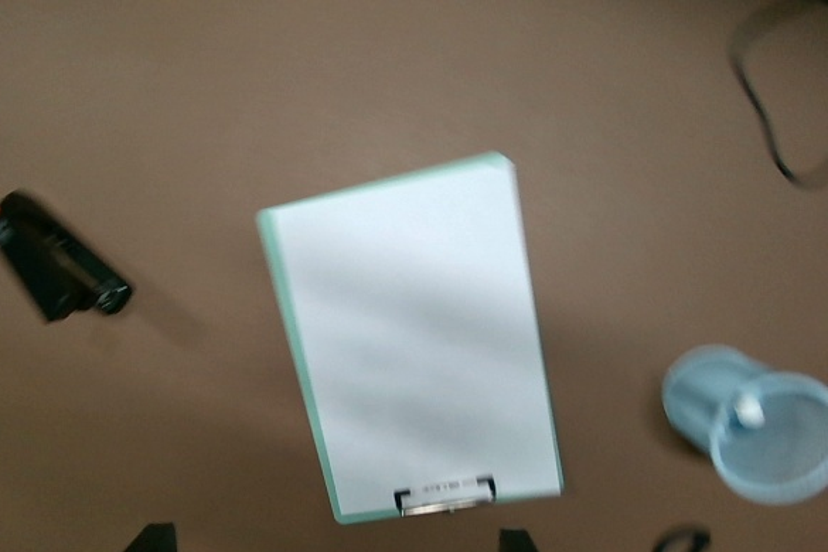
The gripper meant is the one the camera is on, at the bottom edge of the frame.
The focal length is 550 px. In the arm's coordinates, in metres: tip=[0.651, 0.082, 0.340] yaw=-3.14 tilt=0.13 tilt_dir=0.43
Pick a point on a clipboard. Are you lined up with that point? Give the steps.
Clipboard: pixel (412, 333)
Where the gripper would land: (407, 344)
Offset right in the image ~ 0.004 m
Offset up in the image ~ 0.010 m
Image right, in the arm's axes = (cos(yaw), sin(yaw)) = (cos(-3.14), sin(-3.14)) = (-1.000, -0.002)
Image up, in the arm's axes = (-sin(yaw), cos(yaw)) = (0.002, -1.000)
Move = offset right * image right + offset up * image up = 0.004 * (-1.000, -0.002) + 0.010 * (0.002, -1.000) = (-0.004, -0.010) m
New position = tip + move = (0.651, 0.082) + (-0.004, -0.010) = (0.647, 0.072) m
Length of the move = sqrt((-0.004)**2 + (-0.010)**2) = 0.011 m
Lined up (within 0.02 m)? 0.011 < 0.02, so yes
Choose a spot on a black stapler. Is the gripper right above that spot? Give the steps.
Black stapler: pixel (57, 254)
Where the gripper would land: (407, 344)
Offset right in the image ~ -0.307 m
Offset up in the image ~ 0.084 m
Image right, in the arm's axes = (cos(yaw), sin(yaw)) = (cos(-3.14), sin(-3.14)) = (-1.000, -0.002)
Image up, in the arm's axes = (-sin(yaw), cos(yaw)) = (0.002, -1.000)
Move = offset right * image right + offset up * image up = -0.307 * (-1.000, -0.002) + 0.084 * (0.002, -1.000) = (0.307, -0.083) m
New position = tip + move = (0.651, 0.082) + (0.307, -0.083) = (0.958, -0.001) m
Length of the move = sqrt(0.307**2 + (-0.083)**2) = 0.318 m
Lined up (within 0.02 m)? 0.318 >= 0.02, so no
